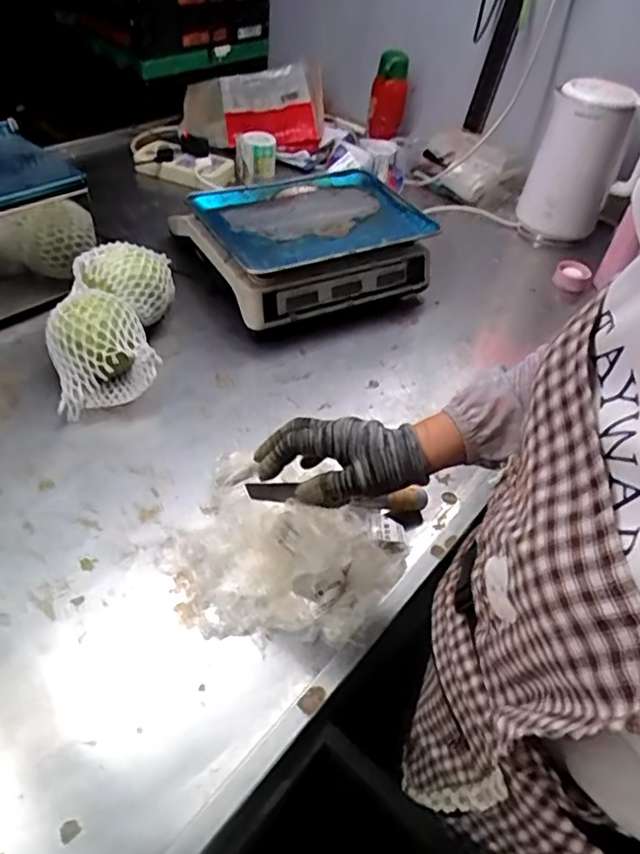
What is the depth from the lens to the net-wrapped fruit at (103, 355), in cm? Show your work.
Edges: (76, 290), (75, 421)
True span parallel to the image plane ≈ 16.0 cm
Span in the image = √((76 - 75)² + (421 - 290)²) = 131 px
Focal length ≈ 600 px
Depth = focal length · true span / span in the image = 600 · 16.0 / 131 = 73.3 cm
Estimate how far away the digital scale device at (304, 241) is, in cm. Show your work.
Edges: (203, 258), (437, 222)
True span parallel to the image plane ≈ 37.1 cm
Span in the image = √((437 - 203)² + (258 - 222)²) = 237 px
Depth = focal length · true span / span in the image = 600 · 37.1 / 237 = 93.9 cm
